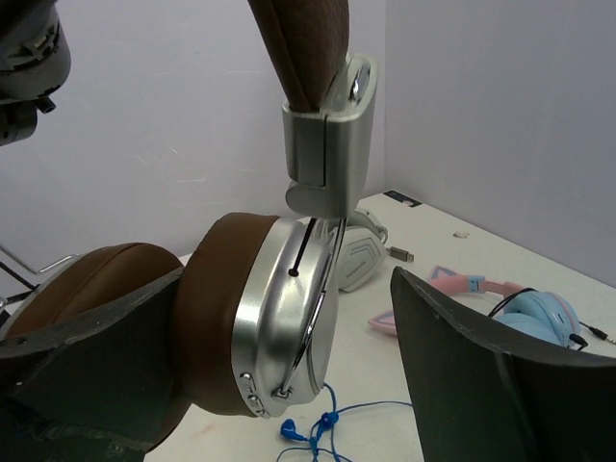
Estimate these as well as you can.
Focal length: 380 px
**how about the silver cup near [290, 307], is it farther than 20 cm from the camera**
no

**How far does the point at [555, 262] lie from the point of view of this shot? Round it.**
Roughly 63 cm.

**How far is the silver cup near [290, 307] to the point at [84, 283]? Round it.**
Around 7 cm.

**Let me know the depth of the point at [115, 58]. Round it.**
I'd estimate 61 cm.

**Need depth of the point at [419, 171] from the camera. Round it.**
86 cm from the camera.

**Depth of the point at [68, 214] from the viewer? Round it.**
66 cm from the camera.

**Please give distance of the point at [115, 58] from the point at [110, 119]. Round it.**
approx 10 cm

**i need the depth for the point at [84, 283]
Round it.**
I'd say 13 cm.

